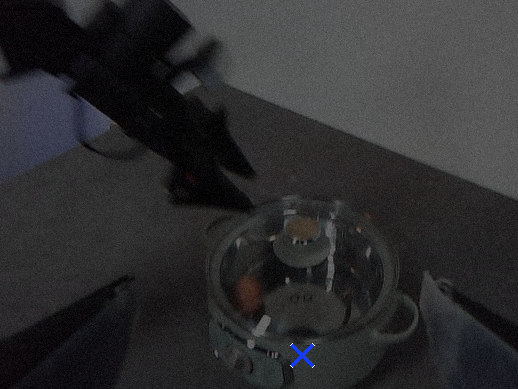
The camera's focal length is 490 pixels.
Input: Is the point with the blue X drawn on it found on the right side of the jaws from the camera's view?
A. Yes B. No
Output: A.
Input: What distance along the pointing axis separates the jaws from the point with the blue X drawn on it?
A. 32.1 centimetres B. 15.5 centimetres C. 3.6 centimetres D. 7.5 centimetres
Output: A.
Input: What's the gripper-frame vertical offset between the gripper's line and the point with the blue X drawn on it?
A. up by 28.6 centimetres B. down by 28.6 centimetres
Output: B.
